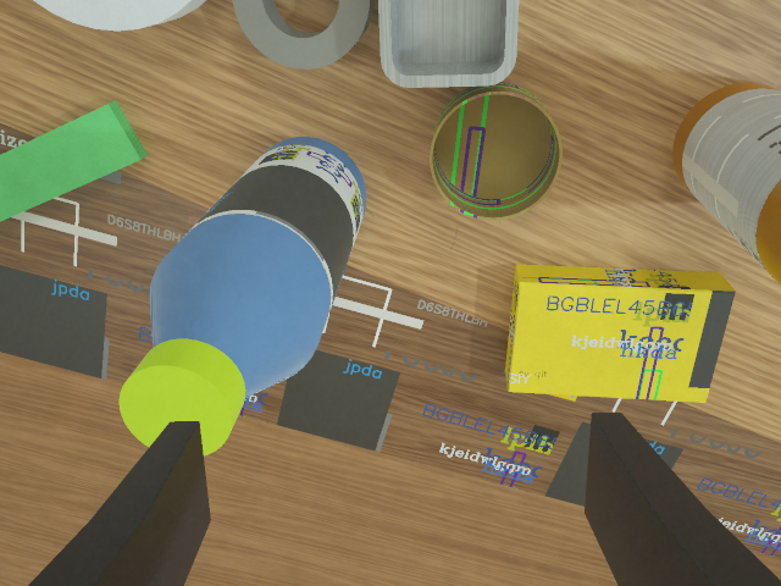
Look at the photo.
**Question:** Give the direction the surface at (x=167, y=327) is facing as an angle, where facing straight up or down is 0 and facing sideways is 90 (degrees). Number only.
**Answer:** 65

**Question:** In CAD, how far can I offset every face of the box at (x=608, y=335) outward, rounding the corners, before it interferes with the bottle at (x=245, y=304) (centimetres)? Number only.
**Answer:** 8.0

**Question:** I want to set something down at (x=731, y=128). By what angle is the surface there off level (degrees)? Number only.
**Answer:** 90

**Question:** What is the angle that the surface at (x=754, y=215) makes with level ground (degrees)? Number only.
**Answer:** 90

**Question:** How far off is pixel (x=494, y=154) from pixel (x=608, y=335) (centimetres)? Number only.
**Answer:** 10.4

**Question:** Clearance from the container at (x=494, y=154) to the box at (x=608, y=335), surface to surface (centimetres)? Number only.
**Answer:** 3.5

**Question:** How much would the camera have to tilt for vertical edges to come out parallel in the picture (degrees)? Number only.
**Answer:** 63

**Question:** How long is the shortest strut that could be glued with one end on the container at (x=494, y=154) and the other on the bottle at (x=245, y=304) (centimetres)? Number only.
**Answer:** 3.5

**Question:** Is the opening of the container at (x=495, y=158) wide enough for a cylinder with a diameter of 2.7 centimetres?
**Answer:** yes

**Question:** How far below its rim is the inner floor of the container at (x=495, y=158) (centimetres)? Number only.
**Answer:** 2.4

